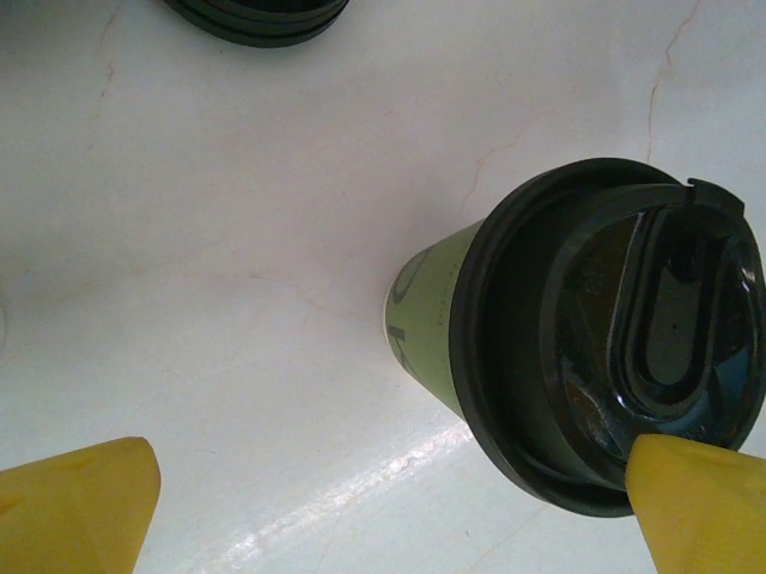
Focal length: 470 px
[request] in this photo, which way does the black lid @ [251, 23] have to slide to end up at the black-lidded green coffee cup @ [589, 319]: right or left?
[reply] Right
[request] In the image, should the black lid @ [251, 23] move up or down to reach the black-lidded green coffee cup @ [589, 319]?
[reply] Down
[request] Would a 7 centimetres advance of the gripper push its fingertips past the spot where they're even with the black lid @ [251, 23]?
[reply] Nope
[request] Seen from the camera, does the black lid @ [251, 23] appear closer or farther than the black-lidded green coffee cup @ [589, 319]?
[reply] Farther
